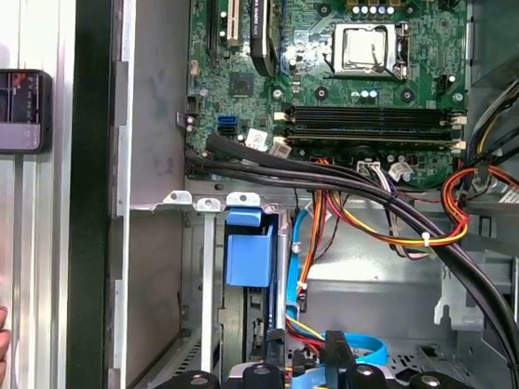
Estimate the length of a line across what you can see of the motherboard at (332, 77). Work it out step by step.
True size ≈ 24.3 cm
Endpoints: (189, 75), (465, 80)
Size in the image = sqrt((465 - 189)^2 + (80 - 75)^2) = 276 px
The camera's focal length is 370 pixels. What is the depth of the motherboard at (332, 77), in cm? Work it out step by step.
Depth = focal length * true size / size in the image = 370 * 24.3 / 276 = 32.6 cm
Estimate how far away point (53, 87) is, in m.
0.354
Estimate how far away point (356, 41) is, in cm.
31.8
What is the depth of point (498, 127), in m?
0.321
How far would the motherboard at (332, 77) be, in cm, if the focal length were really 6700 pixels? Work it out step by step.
Depth = focal length * true size / size in the image = 6700 * 24.3 / 276 = 589.9 cm
